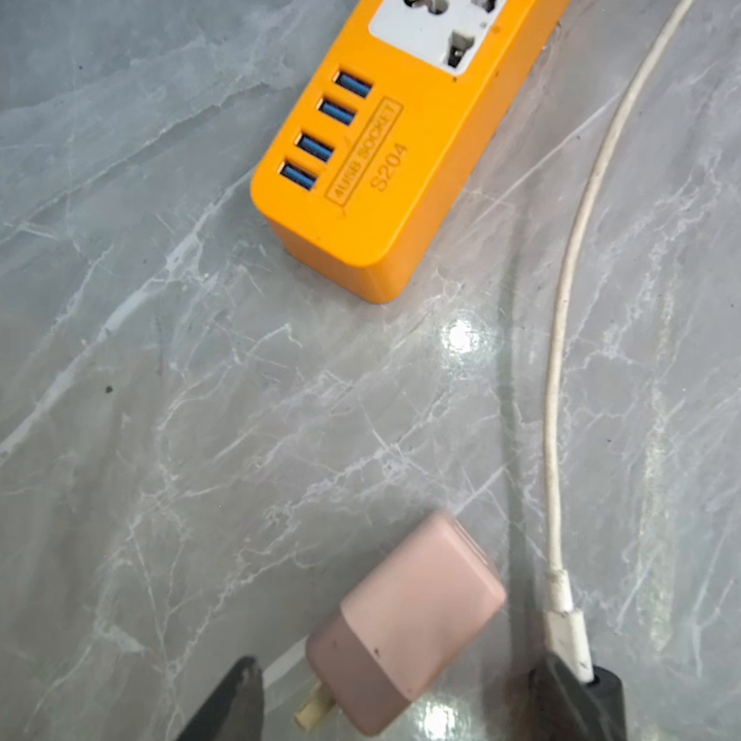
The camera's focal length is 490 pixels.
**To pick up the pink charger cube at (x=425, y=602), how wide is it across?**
Around 2.6 centimetres across.

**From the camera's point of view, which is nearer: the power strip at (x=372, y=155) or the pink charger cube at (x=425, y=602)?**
Should be the pink charger cube.

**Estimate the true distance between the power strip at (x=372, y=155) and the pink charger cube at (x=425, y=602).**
My estimate is 11.2 centimetres.

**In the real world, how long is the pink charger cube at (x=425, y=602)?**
Roughly 4.8 centimetres at its longest.

